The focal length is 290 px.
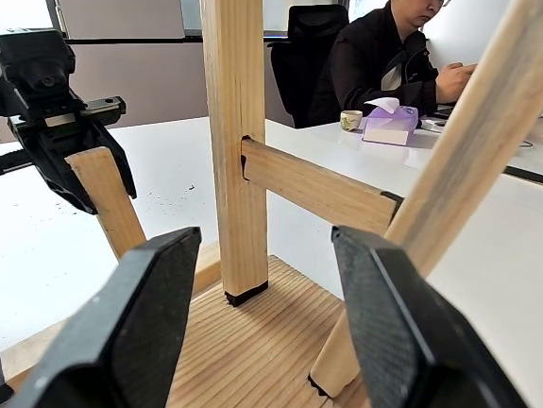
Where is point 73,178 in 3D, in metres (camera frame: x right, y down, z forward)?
(-0.140, -0.018, 0.206)

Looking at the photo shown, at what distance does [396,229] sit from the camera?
0.111 m

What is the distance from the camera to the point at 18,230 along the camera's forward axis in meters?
0.358

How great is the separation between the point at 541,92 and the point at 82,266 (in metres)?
0.361

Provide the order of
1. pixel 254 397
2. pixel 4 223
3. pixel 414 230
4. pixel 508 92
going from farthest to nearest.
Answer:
pixel 4 223 → pixel 254 397 → pixel 414 230 → pixel 508 92

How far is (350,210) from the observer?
0.143 meters

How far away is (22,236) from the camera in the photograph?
1.139 ft

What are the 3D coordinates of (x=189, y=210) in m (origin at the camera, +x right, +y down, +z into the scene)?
(-0.114, 0.009, 0.398)

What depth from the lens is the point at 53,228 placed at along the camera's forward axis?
0.363 meters

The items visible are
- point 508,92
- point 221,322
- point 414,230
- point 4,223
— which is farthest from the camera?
point 4,223

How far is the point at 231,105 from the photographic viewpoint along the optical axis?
187mm

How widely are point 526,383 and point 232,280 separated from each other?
216 millimetres

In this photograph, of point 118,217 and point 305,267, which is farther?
point 305,267

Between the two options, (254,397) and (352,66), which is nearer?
(254,397)

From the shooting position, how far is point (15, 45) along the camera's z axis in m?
0.183

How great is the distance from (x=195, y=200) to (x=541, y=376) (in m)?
0.399

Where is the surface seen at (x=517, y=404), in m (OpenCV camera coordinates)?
(0.037, 0.030, 0.041)

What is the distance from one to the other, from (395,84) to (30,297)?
1.172 meters

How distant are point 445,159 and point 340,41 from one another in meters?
1.078

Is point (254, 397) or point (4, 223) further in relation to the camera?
point (4, 223)

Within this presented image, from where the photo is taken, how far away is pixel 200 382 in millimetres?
172

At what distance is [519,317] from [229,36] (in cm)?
30.9

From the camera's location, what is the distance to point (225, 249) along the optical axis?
217 mm
